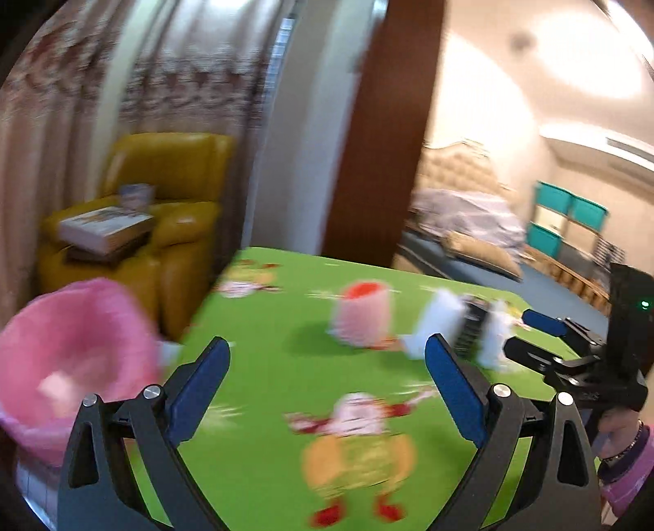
1. green table visible? Answer yes or no.
Yes
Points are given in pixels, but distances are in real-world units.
2. What is the distance between the spot at (472, 205) and the spot at (532, 243), measured point to point?
199.2 cm
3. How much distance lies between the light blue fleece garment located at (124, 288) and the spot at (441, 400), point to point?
I don't see any light blue fleece garment in this image.
4. Find the bed and give the pixel.
(470, 221)
5. At which pixel can you see the yellow armchair, and how far away, in cm?
(163, 204), 111.0 cm
6. Can you tell how far the spot at (197, 239) is from the camera?
87.1 cm
